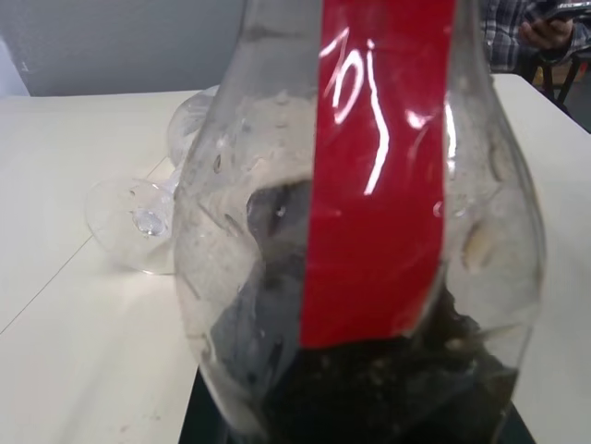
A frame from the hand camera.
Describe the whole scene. A transparent, bottle-like object with a red strip down its front fills the middle of the view, with something black behind its lower part. A clear stemmed glass lies on its side on the white table to the left. At the top right, part of a person in a plaid shirt is visible holding a dark object.
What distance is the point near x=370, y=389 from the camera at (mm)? around 58 millimetres
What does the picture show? A clear, bottle-shaped object with a red strip is seen close up over a white table, with a clear stemmed glass lying behind it.
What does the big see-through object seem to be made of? It seems to be made of clear plastic.
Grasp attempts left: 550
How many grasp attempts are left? There are 550 grasp attempts left.
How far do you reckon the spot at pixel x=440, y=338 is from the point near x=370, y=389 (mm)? around 27 millimetres
